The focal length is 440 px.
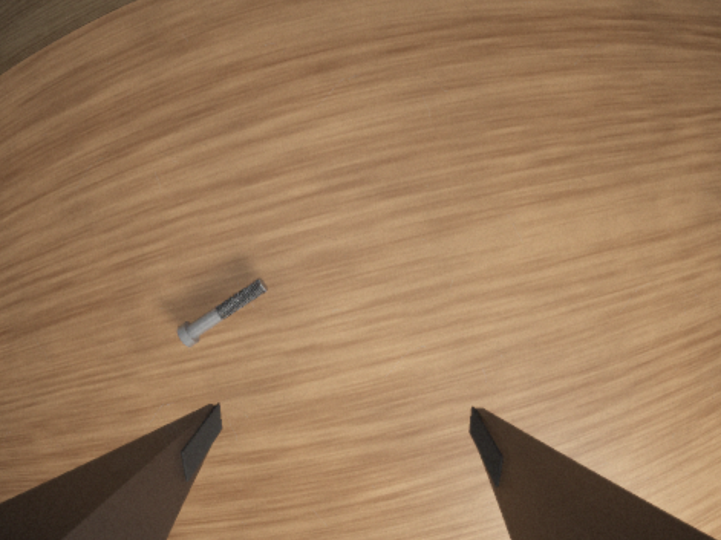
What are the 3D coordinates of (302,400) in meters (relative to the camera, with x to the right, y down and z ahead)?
(-0.038, 0.084, 0.275)

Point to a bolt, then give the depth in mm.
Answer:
(219, 312), 256 mm

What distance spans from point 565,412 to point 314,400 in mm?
179

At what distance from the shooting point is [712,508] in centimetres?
30.3

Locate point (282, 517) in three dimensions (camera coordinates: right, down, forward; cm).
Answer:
(-5.8, 18.3, 28.7)

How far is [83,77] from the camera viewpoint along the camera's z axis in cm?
24.6

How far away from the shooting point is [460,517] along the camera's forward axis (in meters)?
0.290

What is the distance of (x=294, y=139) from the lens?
256mm

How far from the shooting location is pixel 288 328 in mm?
270

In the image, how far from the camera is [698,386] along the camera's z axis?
0.932ft

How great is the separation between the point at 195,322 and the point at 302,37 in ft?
0.622

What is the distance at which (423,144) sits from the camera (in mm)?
258

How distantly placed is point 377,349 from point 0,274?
29.2 cm

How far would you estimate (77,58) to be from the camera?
0.799 ft

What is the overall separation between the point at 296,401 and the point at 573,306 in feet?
0.643
